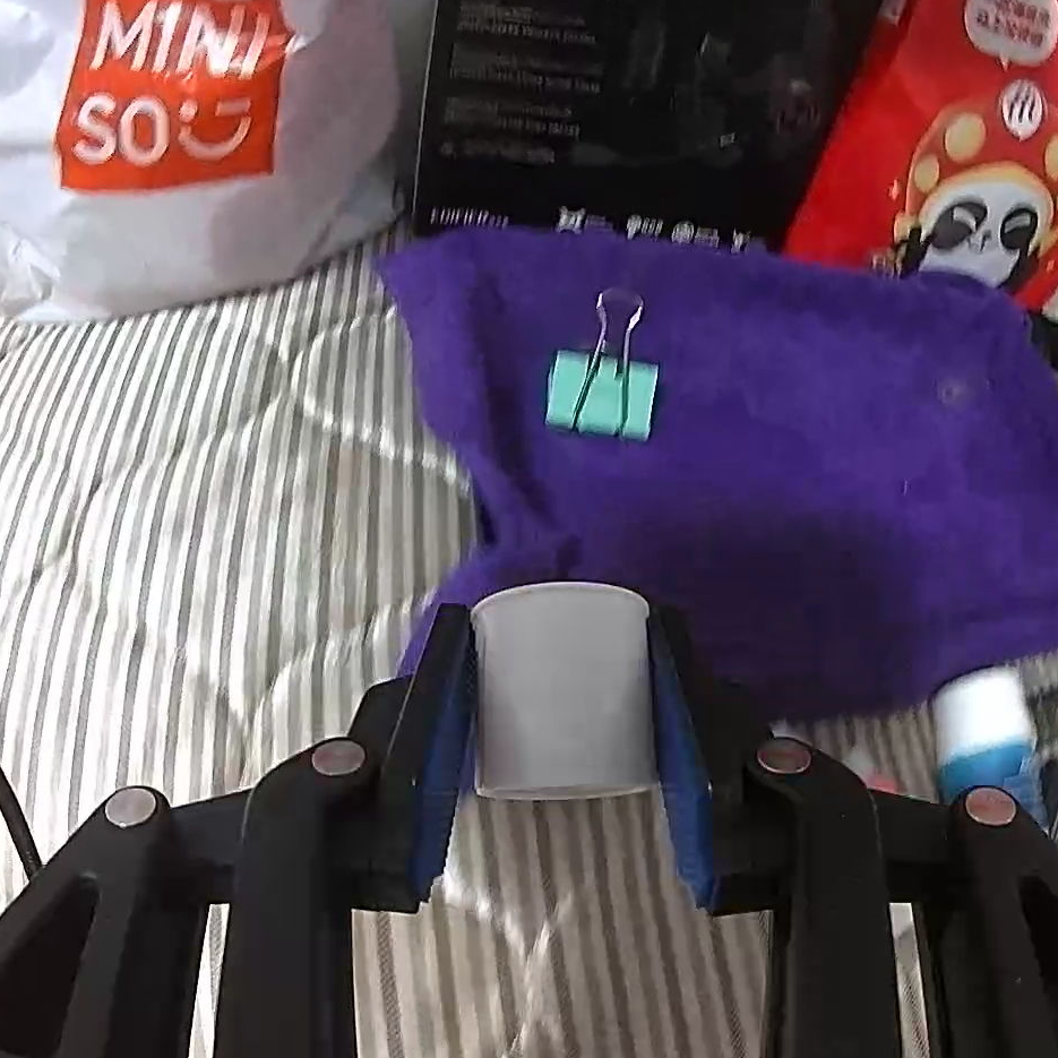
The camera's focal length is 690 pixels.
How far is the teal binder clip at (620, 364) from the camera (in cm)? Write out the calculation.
Physical span: about 4.1 cm
Endpoints: (555, 356), (658, 369)
Span in pixels = sqrt((658 - 555)^2 + (369 - 356)^2) = 104 px
Distance = focal length * physical span / span in pixels = 690 * 4.1 / 104 = 27.2 cm
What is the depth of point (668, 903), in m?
0.169
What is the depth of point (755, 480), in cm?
27.4
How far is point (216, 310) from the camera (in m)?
0.291
